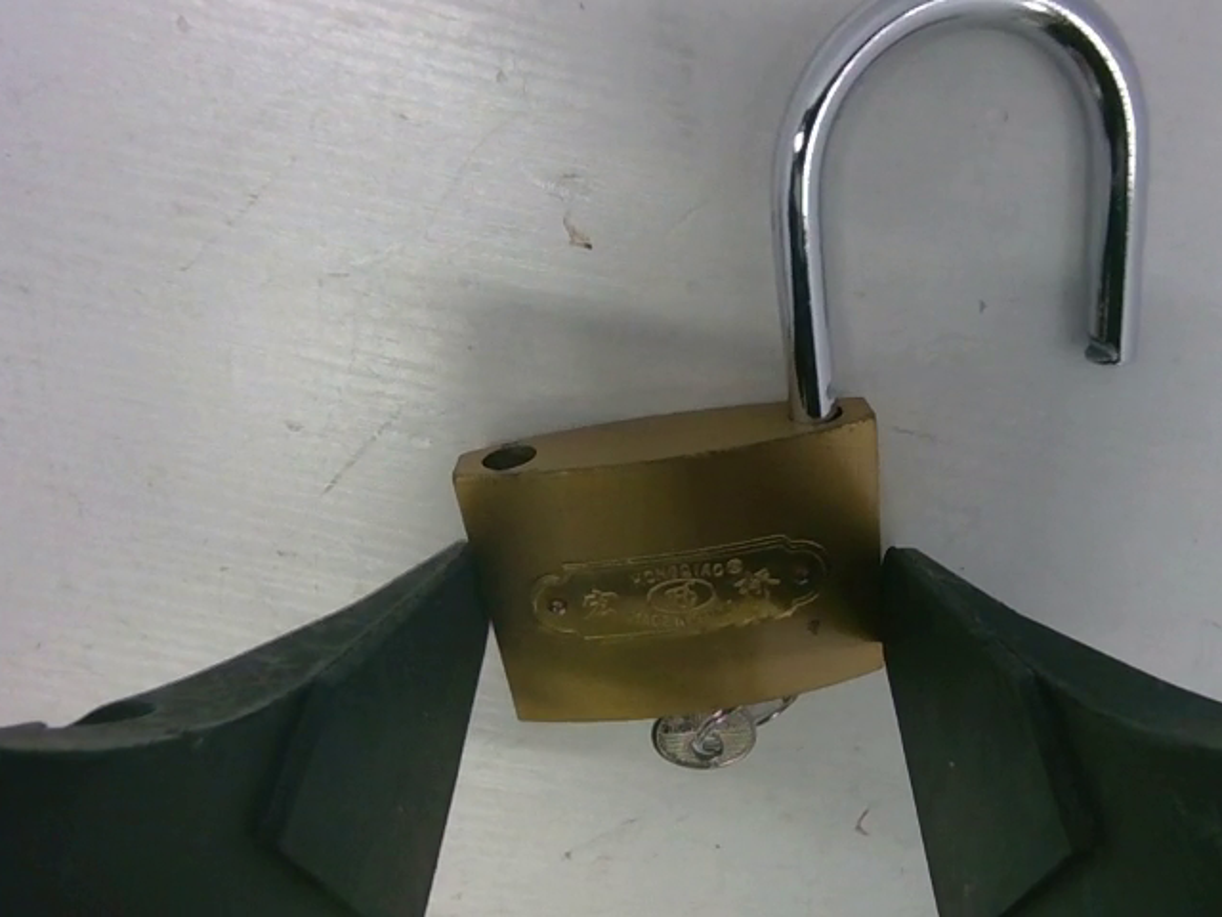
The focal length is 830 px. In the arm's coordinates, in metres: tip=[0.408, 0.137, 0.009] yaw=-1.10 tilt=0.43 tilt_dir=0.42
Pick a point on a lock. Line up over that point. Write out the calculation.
Lock: at (673, 533)
Going straight down, the gripper lands at: (681, 558)
Offset right in the picture ≈ -0.001 m
Offset up in the picture ≈ 0.014 m
Picture right, in the arm's axes = (cos(yaw), sin(yaw)) = (cos(-1.10), sin(-1.10)) = (0.454, -0.891)
Picture up, in the arm's axes = (-sin(yaw), cos(yaw)) = (0.891, 0.454)
Move = offset right × picture right + offset up × picture up = -0.001 × (0.454, -0.891) + 0.014 × (0.891, 0.454) = (0.012, 0.007) m
New position = tip + move = (0.408, 0.137) + (0.012, 0.007) = (0.420, 0.144) m
Length of the move = √(0.012² + 0.007²) = 0.014 m
Already lined up (within 0.02 m)? 0.014 < 0.02, so yes
